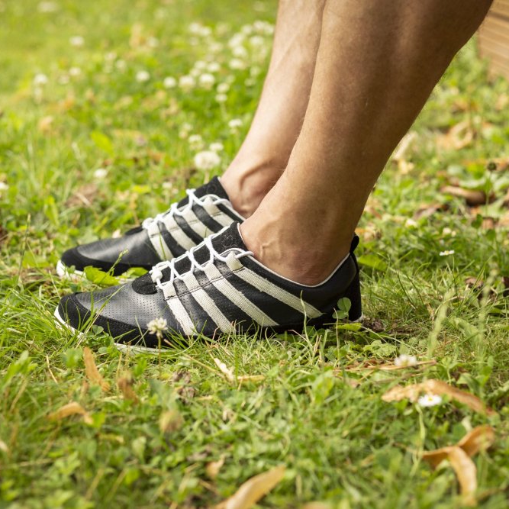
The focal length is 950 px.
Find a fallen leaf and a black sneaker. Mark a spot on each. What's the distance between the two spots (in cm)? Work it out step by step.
Fallen leaf: pixel (438, 391), depth ≈ 79.0 cm
Black sneaker: pixel (211, 299), depth ≈ 88.3 cm
Difference across the image ≈ 20.7 cm
Depth difference = 88.3 - 79.0 = 9.3 cm
Total distance = √(difference across the image² + depth difference²) = √(20.7² + 9.3²) = 22.7 cm
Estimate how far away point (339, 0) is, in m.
0.778
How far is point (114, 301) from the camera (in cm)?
90.4
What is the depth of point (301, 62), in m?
0.999
